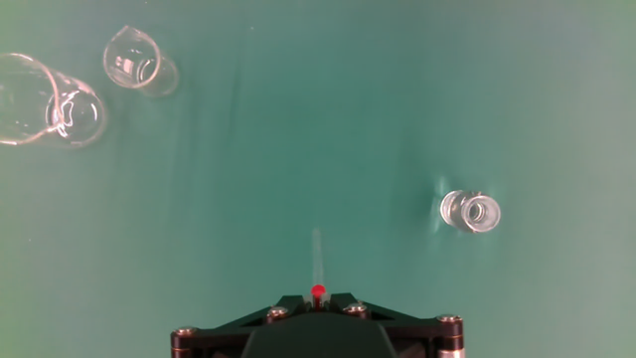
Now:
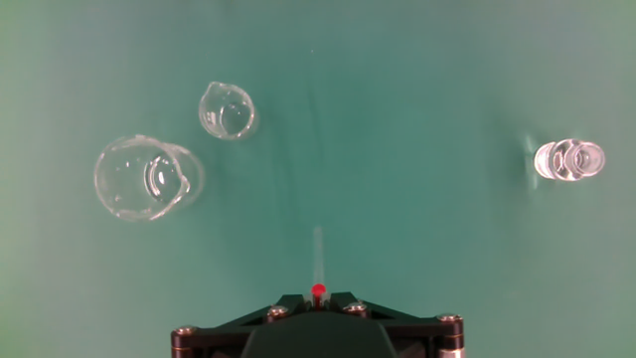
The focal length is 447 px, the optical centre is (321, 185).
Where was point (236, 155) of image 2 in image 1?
[141, 111]
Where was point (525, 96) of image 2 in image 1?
[449, 137]
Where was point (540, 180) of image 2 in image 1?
[441, 225]
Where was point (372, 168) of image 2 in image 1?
[276, 164]
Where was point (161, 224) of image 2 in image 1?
[47, 159]
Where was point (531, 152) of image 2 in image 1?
[440, 194]
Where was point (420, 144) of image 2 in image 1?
[331, 154]
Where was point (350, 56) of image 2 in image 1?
[285, 45]
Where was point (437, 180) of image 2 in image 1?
[338, 196]
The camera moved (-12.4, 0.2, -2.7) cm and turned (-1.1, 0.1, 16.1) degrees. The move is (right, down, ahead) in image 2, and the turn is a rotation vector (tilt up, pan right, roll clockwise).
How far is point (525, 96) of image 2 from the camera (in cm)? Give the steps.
Same point in image 1: (449, 137)
Lens distortion: small
Without the rotation = (449, 137) rotated by (1.1, -0.1, -16.1) degrees = (429, 95)
Parallax in x = 429 − 525 = -96 px
Pixels from centre = 429 − 321 = 108 px
Depth = (focal length × move right − pixels from centre × move ahead) / parallax = (447 × (-12.4) − 108 × (-2.7)) / (-96) = (-5542.8 − (-291.6)) / (-96) = -5251.2 / (-96) = 54.7 cm
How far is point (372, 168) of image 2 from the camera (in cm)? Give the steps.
Same point in image 1: (276, 164)
Lens distortion: small
Without the rotation = (276, 164) rotated by (1.1, -0.1, -16.1) degrees = (270, 169)
Parallax in x = 270 − 372 = -102 px
Pixels from centre = 270 − 321 = -51 px
Depth = (focal length × move right − pixels from centre × move ahead) / parallax = (447 × (-12.4) − (-51) × (-2.7)) / (-102) = (-5542.8 − 137.7) / (-102) = -5680.5 / (-102) = 55.7 cm
